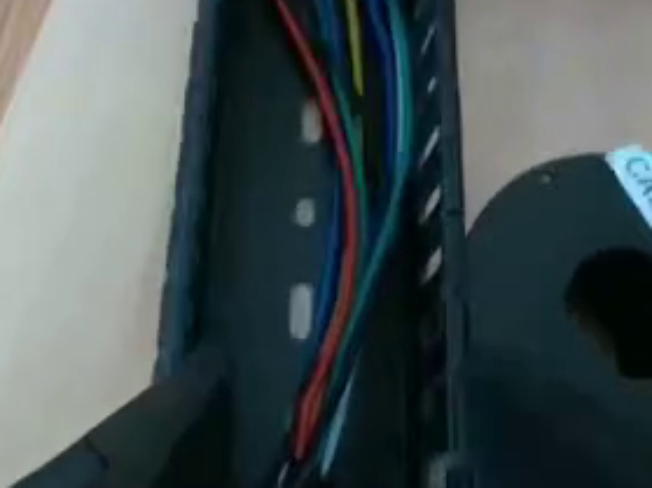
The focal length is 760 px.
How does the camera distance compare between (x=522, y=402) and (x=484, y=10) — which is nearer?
(x=522, y=402)

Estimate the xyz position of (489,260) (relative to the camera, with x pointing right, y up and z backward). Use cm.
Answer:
(3.2, -0.3, -15.2)

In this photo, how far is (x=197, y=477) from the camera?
7.4 centimetres

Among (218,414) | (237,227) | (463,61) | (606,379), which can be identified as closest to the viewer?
(218,414)

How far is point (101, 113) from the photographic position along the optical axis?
0.189 m

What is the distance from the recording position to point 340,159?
0.180 metres

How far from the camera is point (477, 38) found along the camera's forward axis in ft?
0.689

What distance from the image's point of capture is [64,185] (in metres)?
0.181

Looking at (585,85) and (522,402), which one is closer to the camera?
(522,402)

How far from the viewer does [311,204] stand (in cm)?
18.0

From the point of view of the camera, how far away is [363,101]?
186mm

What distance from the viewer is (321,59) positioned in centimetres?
19.0

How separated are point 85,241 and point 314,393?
65mm

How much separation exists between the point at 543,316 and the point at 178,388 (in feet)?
0.283

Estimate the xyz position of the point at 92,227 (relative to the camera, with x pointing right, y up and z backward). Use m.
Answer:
(-0.056, 0.004, -0.177)

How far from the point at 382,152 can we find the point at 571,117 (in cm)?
5.7

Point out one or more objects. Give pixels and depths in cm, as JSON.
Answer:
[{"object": "black tape roll", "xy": [629, 316], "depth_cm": 16.2}]

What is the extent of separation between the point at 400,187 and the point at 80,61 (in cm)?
9.0
